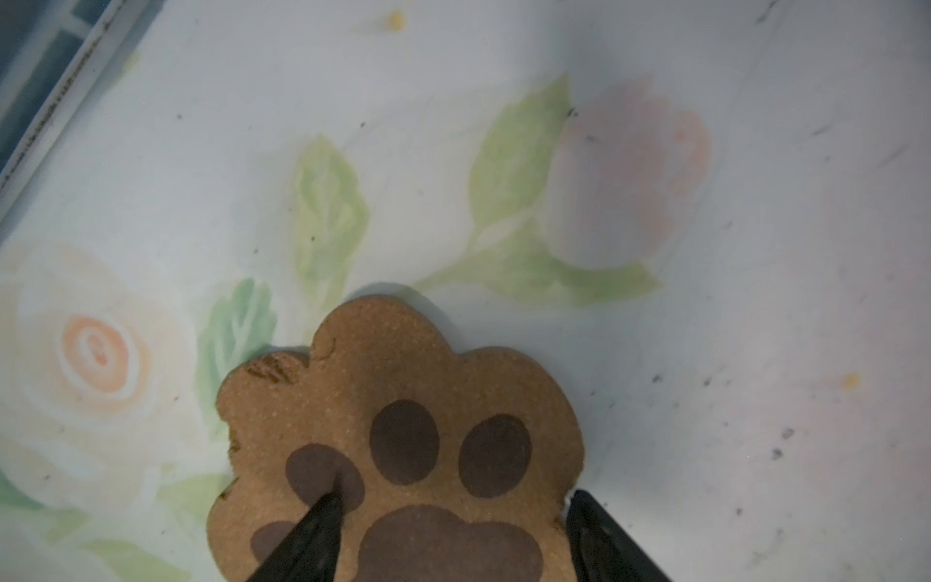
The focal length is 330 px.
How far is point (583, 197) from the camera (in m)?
0.089
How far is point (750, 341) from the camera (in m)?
0.094
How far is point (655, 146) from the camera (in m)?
0.086
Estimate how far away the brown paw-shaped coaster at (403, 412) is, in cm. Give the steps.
Actual size ≈ 10.3 cm
Opposite edges: (231, 439), (581, 439)
Size in the image = 581 - 231 = 350 px
Depth = focal length * actual size / size in the image = 330 * 10.3 / 350 = 9.7 cm
